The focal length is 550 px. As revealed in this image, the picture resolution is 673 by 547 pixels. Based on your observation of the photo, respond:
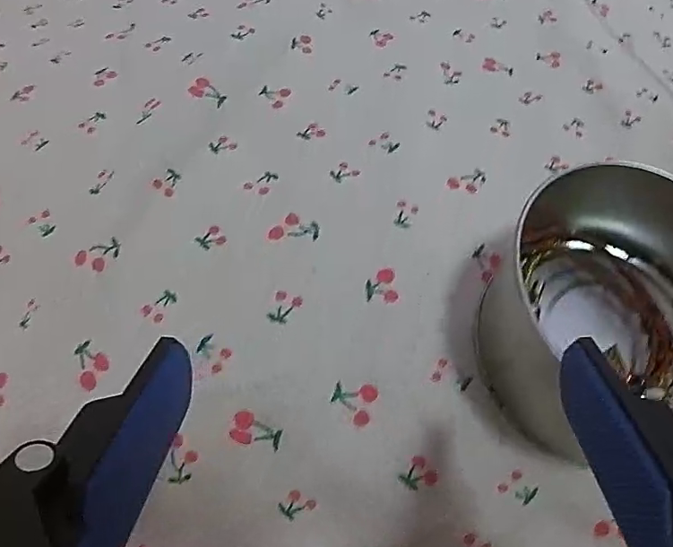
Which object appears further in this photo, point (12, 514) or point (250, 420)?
point (250, 420)

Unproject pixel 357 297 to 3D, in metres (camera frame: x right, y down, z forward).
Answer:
(0.007, 0.009, 0.199)

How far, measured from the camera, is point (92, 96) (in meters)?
0.24

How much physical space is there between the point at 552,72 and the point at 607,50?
49mm

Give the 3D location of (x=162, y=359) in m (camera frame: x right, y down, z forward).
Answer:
(-0.036, 0.018, 0.110)

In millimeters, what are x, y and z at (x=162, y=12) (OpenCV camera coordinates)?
(-106, -151, 289)

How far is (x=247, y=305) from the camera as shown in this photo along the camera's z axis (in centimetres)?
19.8

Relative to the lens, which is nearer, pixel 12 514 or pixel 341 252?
pixel 12 514

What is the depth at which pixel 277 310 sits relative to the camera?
197 mm

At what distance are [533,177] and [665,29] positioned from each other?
18.4cm

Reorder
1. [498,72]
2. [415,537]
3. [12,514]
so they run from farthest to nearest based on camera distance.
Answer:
[498,72]
[415,537]
[12,514]

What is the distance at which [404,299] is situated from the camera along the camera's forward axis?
0.20 m

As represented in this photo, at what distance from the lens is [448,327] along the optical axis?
19.4cm

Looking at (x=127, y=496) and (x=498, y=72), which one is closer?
(x=127, y=496)

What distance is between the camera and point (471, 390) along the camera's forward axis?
0.598ft

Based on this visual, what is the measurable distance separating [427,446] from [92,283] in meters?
0.14

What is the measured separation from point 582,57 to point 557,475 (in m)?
0.23

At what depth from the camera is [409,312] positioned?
0.20m

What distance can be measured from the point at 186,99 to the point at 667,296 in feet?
0.76

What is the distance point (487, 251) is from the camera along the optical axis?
0.21 meters

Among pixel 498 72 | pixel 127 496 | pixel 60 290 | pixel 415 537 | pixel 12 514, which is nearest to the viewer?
pixel 12 514

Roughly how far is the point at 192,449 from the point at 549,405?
115 mm

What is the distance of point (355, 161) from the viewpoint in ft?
0.77
